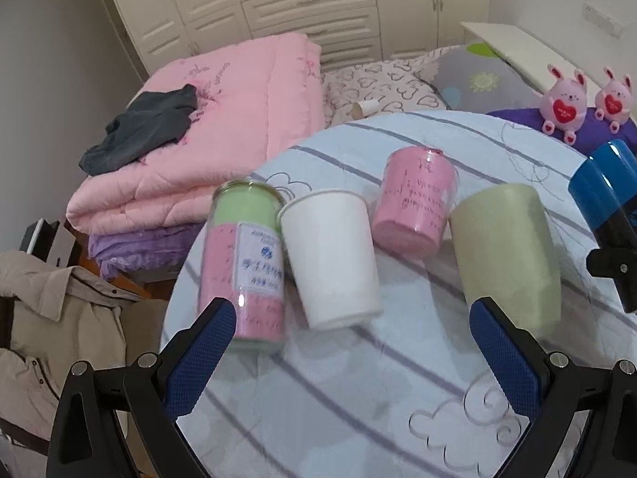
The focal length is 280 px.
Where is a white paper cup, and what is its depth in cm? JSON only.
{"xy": [325, 225], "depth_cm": 18.8}
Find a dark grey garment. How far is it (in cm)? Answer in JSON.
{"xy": [156, 120], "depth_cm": 66.3}
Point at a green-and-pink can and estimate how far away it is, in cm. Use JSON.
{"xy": [243, 253], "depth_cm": 18.5}
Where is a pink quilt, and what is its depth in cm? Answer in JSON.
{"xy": [258, 88], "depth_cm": 80.6}
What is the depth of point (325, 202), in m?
0.19
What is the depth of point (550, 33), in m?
0.96
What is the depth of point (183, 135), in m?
0.68
